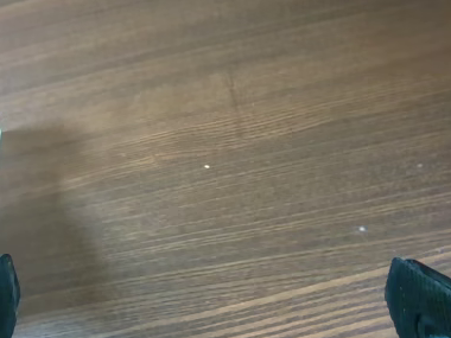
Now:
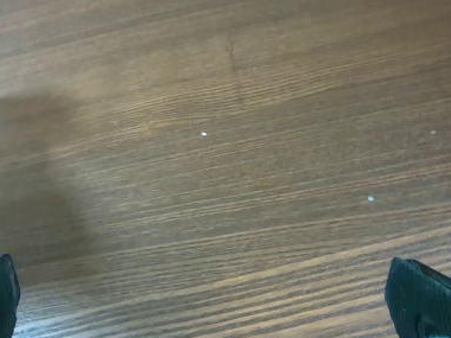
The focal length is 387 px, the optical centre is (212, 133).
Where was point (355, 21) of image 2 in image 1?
[347, 59]
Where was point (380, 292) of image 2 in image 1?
[371, 317]
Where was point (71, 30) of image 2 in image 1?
[81, 64]
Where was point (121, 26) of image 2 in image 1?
[128, 61]
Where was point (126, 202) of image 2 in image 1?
[134, 231]
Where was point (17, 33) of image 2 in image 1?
[29, 67]
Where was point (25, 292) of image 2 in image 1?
[39, 318]
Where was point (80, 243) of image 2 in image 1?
[91, 271]
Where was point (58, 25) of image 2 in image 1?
[68, 60]
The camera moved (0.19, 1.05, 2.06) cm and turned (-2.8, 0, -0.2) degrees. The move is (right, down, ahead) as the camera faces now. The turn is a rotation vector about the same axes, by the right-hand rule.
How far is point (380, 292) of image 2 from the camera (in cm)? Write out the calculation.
In image 1: (371, 317)
Lens distortion: small
Without the rotation = (371, 317) rotated by (2.8, 0, 0.2) degrees = (367, 295)
Parallax in x = 367 - 380 = -13 px
Pixels from centre = 367 - 212 = 155 px
Depth = (focal length · move right - pixels from centre · move ahead) / parallax = (387 · 0.19 - 155 · 2.06) / (-13) = (73.53 - 319.3) / (-13) = -245.77 / (-13) = 18.9 cm
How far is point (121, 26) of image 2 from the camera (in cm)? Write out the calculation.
In image 1: (128, 61)
Lens distortion: small
Without the rotation = (128, 61) rotated by (2.8, 0, 0.2) degrees = (127, 41)
Parallax in y = 41 - 26 = 15 px
Pixels from centre = 41 - 133 = -92 px
Depth = (focal length · move down - pixels from centre · move ahead) / parallax = (387 · 1.05 - (-92) · 2.06) / 15 = (406.35 - (-189.52)) / 15 = 595.87 / 15 = 39.7 cm
